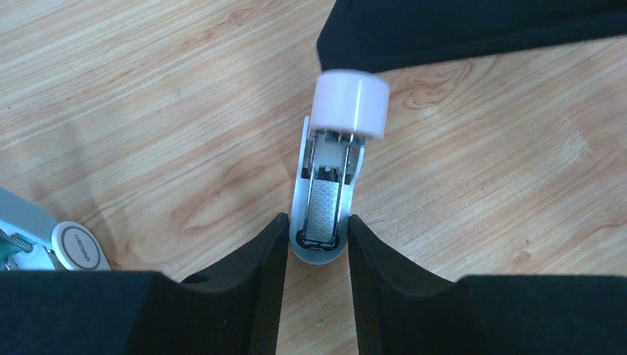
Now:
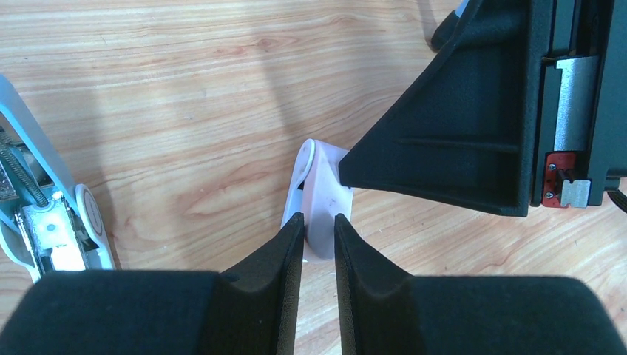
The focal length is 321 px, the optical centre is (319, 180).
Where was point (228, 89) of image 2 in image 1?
[203, 82]
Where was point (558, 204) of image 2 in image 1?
moved
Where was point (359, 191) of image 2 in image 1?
[385, 163]
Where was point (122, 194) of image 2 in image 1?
[117, 220]
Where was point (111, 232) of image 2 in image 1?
[114, 261]
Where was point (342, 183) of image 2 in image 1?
moved
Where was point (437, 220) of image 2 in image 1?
[504, 180]
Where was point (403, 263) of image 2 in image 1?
[460, 244]
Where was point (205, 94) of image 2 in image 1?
[179, 95]
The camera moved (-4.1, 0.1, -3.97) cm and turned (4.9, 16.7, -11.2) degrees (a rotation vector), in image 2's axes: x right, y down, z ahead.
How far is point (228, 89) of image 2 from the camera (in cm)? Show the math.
Match in image 1: (203, 82)
Lens distortion: small
With the camera's turn undone = (203, 82) rotated by (-4.9, -16.7, 11.2) degrees = (110, 66)
Parallax in x = 110 - 228 = -118 px
Pixels from centre = 110 - 319 = -209 px
Depth = (focal length * move right - pixels from centre * move ahead) / parallax = (321 * (-4.1) - (-209) * (-3.97)) / (-118) = (-1316.1 - 829.73) / (-118) = -2145.83 / (-118) = 18.2 cm
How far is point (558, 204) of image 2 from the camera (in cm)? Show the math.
Match in image 1: it moved, so can't triangulate
Depth by eye ~ 10.6 cm
